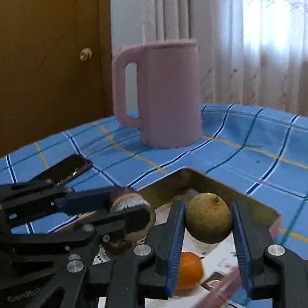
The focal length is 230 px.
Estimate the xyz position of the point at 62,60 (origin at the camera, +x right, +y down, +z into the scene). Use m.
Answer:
(-0.469, -0.441, 0.969)

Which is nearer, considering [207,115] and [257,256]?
[257,256]

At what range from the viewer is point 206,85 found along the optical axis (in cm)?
104.7

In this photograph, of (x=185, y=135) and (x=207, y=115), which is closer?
(x=185, y=135)

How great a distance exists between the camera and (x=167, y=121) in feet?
1.457

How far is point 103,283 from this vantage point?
0.228 feet

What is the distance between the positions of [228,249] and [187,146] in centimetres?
27.2

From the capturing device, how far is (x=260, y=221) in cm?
21.1

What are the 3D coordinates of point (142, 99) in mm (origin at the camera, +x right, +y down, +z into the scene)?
(-26, -110, 448)

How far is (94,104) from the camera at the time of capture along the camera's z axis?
1.112 metres

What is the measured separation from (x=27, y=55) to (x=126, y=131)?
2.534 feet

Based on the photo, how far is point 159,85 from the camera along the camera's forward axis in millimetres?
417

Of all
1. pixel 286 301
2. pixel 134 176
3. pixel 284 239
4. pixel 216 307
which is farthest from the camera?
pixel 134 176

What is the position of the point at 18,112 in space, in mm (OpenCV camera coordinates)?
(-687, -191, 957)

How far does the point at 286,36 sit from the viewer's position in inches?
37.92

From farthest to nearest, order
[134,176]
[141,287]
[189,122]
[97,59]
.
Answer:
[97,59]
[189,122]
[134,176]
[141,287]

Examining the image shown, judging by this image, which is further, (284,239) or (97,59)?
(97,59)

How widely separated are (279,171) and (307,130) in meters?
0.107

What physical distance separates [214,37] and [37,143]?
0.883m

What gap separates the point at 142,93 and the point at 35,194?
32.9 centimetres

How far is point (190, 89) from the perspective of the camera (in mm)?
424

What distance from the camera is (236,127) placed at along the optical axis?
45.3 centimetres

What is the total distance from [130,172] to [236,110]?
0.891 feet
